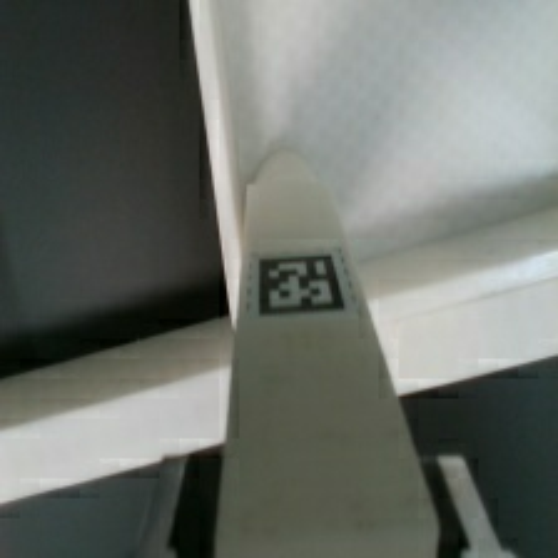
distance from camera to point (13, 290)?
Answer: About 186 mm.
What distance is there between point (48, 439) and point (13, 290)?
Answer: About 48 mm.
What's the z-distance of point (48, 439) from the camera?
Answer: About 169 mm.
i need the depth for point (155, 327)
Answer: About 192 mm.
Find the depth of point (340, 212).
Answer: About 182 mm.
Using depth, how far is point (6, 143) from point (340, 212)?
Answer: About 148 mm.
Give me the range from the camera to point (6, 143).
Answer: About 172 mm.
